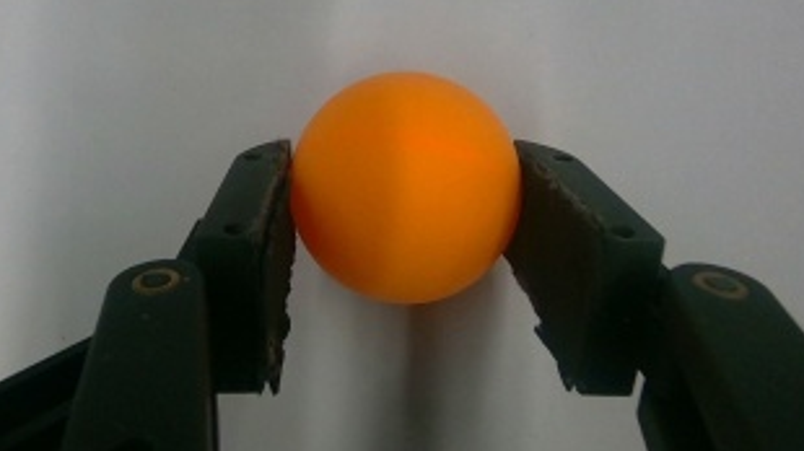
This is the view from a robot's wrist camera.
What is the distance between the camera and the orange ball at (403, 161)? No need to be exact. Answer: That's 7 cm.
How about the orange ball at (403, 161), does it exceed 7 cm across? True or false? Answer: false
